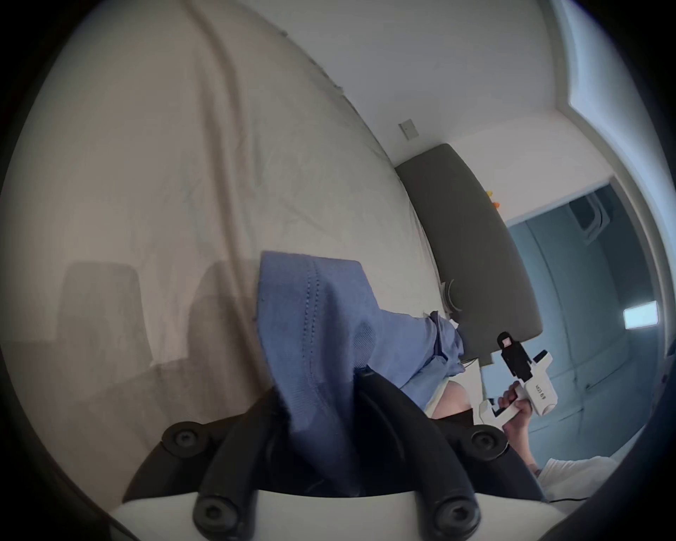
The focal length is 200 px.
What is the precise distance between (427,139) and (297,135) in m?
1.495

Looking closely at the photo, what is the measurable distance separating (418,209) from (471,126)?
89.3 cm

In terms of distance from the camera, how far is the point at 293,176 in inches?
7.45

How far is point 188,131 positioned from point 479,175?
1.558 meters

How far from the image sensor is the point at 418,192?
1.264m

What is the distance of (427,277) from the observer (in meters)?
0.677

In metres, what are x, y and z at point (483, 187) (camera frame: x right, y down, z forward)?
(0.965, -0.556, 1.029)

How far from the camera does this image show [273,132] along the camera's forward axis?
18.2 centimetres

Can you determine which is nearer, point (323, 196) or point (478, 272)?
point (323, 196)

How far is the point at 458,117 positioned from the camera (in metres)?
1.017

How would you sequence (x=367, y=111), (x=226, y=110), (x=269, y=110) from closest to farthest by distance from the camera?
(x=226, y=110) → (x=269, y=110) → (x=367, y=111)

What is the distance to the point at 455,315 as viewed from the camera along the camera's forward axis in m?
0.928

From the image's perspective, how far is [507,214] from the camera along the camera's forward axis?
0.907m

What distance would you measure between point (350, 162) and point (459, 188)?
42.24 inches

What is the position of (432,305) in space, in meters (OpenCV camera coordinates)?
(0.308, 0.111, 0.603)

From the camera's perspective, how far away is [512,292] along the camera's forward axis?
0.762 m

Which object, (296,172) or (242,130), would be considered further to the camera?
(296,172)

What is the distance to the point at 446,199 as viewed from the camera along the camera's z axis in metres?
1.121

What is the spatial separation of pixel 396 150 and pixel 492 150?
76.7 cm

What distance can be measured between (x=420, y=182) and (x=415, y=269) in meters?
1.033

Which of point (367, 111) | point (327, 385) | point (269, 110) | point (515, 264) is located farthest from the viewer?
point (367, 111)

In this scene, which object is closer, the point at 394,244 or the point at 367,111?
the point at 394,244

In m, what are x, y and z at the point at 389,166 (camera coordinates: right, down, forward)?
(0.305, -0.630, 1.068)
